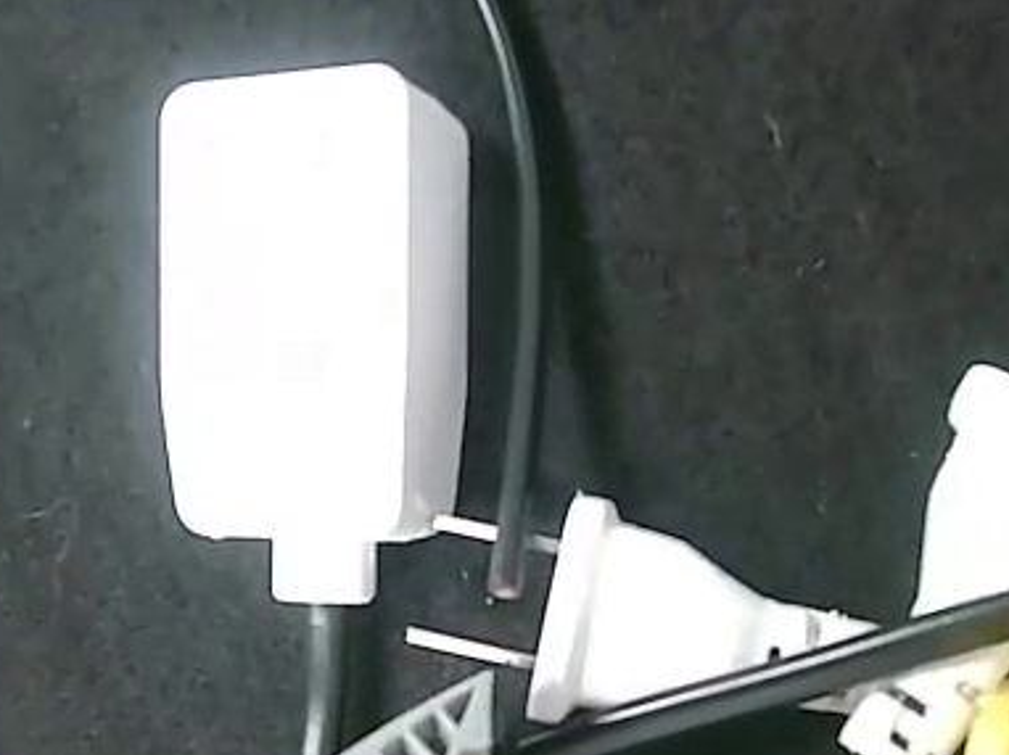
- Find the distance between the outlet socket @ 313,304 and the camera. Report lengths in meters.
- 0.127 m
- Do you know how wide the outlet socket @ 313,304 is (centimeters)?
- 3.3 cm
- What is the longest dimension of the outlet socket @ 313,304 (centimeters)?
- 5.7 cm
